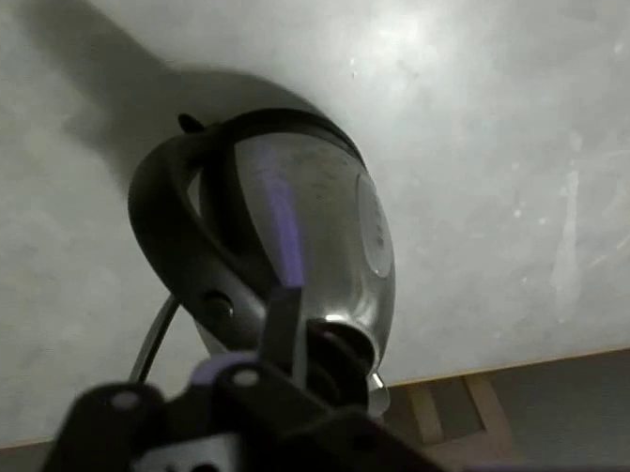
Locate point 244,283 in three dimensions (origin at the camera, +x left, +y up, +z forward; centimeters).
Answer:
(3.8, -2.6, 37.8)

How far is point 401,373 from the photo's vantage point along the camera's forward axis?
746 millimetres

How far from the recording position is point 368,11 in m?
0.519

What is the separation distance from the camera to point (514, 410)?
32.35 inches

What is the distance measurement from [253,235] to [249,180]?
0.170 ft

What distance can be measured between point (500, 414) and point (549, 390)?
107mm

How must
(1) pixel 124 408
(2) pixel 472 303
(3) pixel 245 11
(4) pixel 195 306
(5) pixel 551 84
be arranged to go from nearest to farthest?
(1) pixel 124 408 < (4) pixel 195 306 < (3) pixel 245 11 < (5) pixel 551 84 < (2) pixel 472 303

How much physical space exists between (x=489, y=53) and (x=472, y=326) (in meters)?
0.298

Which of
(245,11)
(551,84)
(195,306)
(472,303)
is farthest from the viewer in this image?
(472,303)

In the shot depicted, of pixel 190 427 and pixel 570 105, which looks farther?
pixel 570 105

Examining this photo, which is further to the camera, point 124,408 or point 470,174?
point 470,174

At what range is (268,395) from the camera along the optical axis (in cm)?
11.3

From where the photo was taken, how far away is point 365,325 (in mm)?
420

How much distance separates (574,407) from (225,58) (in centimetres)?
59.1

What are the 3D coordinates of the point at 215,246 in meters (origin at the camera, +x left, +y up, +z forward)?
(0.053, -0.006, 0.372)

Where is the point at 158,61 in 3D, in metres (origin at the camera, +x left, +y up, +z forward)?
(0.116, 0.130, 0.522)

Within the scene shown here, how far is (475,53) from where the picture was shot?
1.797 ft

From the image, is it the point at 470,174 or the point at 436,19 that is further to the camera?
the point at 470,174

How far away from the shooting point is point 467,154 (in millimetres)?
598

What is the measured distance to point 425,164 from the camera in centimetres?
60.0

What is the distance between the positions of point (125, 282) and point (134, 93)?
0.183 metres

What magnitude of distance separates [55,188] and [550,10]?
420 millimetres

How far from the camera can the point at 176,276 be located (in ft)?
1.222
